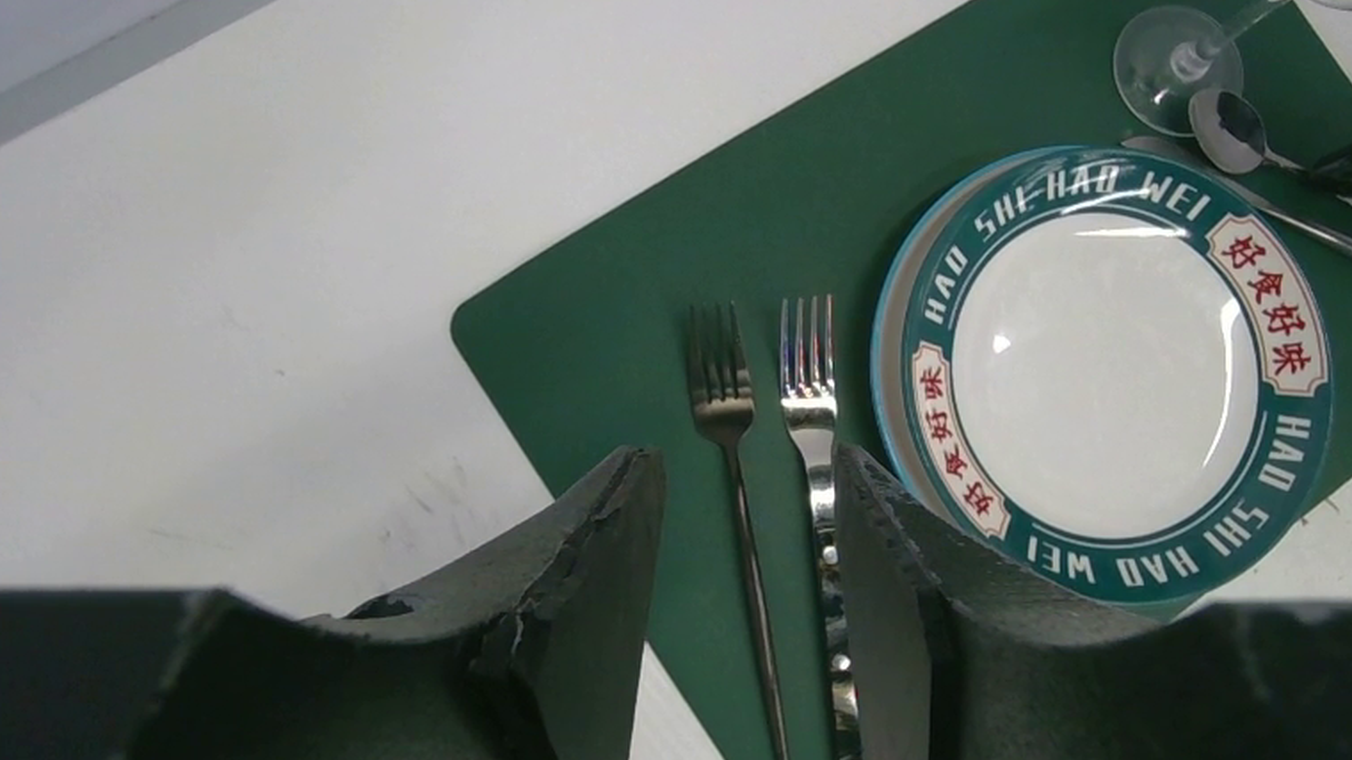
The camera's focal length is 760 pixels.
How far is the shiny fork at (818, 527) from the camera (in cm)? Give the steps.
Physical span: about 18.0 cm
Edge pixels: (803, 299), (830, 702)
Span in pixels = sqrt((830 - 803)^2 + (702 - 299)^2) = 404 px
Depth = focal length * physical span / span in pixels = 760 * 18.0 / 404 = 33.9 cm
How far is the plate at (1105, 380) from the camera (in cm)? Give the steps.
Physical span: about 21.0 cm
Edge pixels: (903, 251), (1314, 482)
Span in pixels = sqrt((1314 - 903)^2 + (482 - 251)^2) = 471 px
Depth = focal length * physical span / span in pixels = 760 * 21.0 / 471 = 33.9 cm
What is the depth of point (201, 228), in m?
0.326
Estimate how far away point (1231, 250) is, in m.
0.343
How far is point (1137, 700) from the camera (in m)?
0.039
